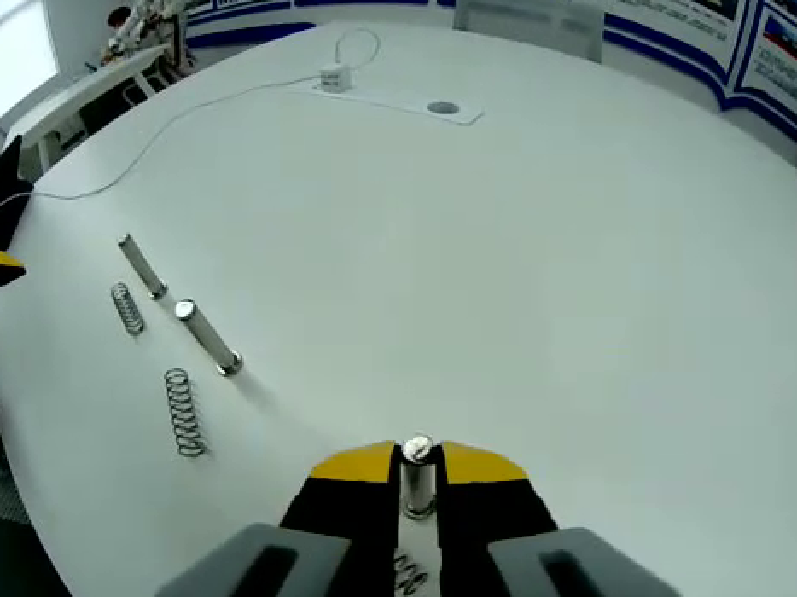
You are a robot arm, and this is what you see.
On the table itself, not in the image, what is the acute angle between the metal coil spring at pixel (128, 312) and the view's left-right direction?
38 degrees
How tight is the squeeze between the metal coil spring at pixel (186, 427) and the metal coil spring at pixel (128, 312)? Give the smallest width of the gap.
5 cm
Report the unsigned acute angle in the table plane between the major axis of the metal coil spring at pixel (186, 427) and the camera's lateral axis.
63 degrees
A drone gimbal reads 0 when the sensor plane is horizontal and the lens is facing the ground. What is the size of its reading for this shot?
37 degrees
